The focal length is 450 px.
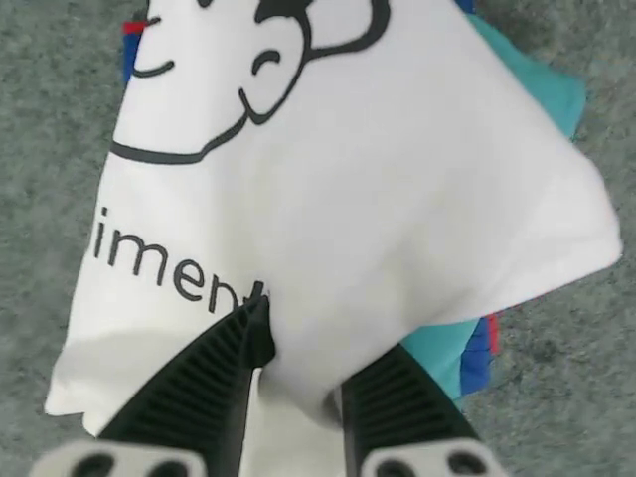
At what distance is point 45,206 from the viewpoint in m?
0.213

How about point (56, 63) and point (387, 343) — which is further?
point (56, 63)

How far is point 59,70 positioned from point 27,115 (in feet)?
0.086

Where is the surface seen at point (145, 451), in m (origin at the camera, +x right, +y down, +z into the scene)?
(-0.030, 0.034, 0.073)

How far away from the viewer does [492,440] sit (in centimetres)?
23.9

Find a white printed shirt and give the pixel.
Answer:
(378,179)

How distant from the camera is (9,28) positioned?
0.654ft

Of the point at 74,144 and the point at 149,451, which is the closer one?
the point at 149,451

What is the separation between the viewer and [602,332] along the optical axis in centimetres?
23.1

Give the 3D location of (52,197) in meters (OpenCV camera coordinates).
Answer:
(-0.130, -0.020, 0.213)

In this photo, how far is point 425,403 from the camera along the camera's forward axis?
0.090m

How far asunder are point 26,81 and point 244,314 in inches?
6.70

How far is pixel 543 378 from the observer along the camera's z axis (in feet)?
0.773

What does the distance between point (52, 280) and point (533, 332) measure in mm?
242

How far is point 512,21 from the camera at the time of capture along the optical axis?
202mm

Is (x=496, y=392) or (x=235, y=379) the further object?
(x=496, y=392)

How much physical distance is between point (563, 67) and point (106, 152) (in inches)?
8.46

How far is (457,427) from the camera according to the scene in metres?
0.083
